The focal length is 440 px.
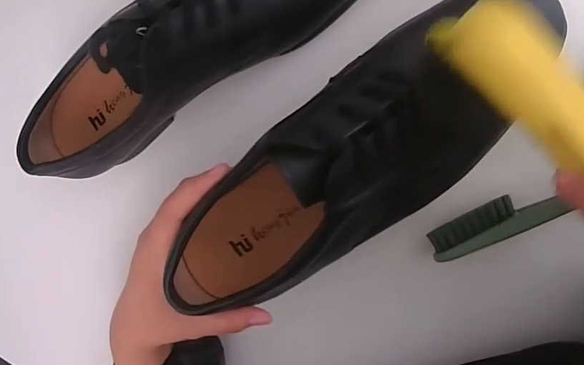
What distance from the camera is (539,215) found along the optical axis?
0.254 m

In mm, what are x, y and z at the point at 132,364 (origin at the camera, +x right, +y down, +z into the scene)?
(-125, 137, 298)

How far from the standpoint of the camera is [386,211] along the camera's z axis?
24.8 centimetres

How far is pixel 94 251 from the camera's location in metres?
0.383

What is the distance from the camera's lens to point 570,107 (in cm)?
15.2

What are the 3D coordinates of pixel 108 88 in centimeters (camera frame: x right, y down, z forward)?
(-13.1, -6.1, 28.5)

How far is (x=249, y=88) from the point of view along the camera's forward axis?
1.013 ft

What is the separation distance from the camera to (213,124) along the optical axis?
1.049 ft

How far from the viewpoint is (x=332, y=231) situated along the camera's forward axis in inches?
9.03

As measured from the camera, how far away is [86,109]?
0.931 feet

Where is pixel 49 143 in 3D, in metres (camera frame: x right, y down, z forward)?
(-0.180, -0.023, 0.287)

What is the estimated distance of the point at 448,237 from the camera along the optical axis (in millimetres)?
275
